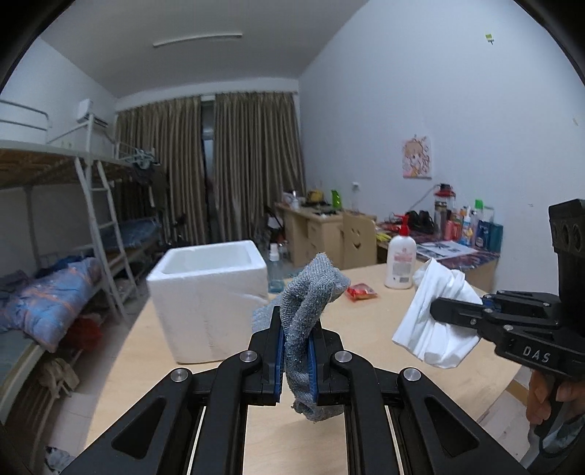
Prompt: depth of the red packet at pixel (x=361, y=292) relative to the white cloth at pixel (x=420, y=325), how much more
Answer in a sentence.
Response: The red packet at pixel (x=361, y=292) is farther by 37.2 cm.

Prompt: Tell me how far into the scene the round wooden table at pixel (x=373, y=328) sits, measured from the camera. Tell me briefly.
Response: About 41.1 cm from the camera.

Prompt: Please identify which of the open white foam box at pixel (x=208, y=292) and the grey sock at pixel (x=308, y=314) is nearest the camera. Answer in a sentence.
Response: It's the grey sock.

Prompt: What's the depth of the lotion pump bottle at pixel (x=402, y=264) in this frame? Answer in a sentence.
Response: The lotion pump bottle at pixel (x=402, y=264) sits about 53.8 cm away.

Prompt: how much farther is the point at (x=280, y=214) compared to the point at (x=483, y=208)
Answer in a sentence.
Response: The point at (x=280, y=214) is farther by 251.1 cm.

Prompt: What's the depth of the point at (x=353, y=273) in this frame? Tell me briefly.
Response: 69.0 cm.

